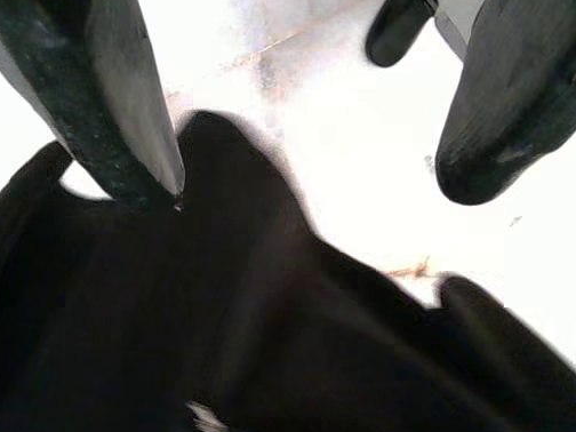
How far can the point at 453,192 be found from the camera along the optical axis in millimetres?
100

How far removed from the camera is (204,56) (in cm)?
64.7

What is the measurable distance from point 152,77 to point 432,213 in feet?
2.60

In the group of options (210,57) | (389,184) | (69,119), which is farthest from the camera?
(389,184)

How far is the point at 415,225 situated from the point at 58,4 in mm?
802

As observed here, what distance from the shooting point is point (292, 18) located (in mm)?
641

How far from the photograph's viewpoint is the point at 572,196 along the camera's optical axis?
0.87 m

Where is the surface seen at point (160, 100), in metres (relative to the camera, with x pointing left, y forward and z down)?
(0.025, 0.088, -0.022)

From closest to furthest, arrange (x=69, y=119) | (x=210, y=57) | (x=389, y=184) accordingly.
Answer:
1. (x=69, y=119)
2. (x=210, y=57)
3. (x=389, y=184)

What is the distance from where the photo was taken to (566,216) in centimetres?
89.1

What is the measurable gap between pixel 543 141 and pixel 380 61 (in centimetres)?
64.8

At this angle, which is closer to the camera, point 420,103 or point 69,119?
point 69,119

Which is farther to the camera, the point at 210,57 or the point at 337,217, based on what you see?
the point at 337,217

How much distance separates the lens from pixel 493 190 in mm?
93

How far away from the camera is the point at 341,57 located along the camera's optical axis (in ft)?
2.20

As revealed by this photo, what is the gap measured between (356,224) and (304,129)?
199 millimetres

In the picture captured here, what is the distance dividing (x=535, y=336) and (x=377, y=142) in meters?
0.59

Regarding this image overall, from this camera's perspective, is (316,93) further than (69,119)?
Yes

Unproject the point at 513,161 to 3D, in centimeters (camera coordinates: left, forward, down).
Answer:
(-3.9, 8.0, -1.0)

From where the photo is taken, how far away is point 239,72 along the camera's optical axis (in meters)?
0.66

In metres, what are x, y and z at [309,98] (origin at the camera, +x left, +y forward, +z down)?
(-0.032, 0.692, -0.178)

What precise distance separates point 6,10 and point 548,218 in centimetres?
98.4

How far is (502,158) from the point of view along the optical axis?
0.261 ft
